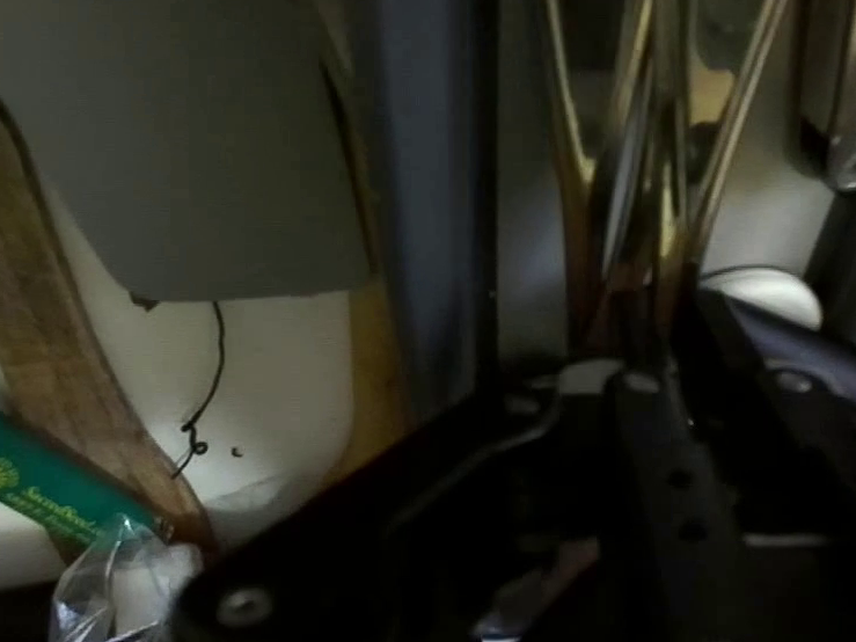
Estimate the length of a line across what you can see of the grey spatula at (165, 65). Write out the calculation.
True size ≈ 5.6 cm
Opposite edges: (11, 109), (311, 25)
Apparent size = sqrt((311 - 11)^2 + (109 - 25)^2) = 312 px
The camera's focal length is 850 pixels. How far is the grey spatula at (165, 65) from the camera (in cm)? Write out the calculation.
Depth = focal length * true size / apparent size = 850 * 5.6 / 312 = 15.3 cm
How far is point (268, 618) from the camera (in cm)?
8.2
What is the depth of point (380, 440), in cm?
24.7
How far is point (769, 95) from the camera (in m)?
0.178
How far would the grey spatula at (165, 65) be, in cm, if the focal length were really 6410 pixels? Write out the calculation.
Depth = focal length * true size / apparent size = 6410 * 5.6 / 312 = 115.1 cm
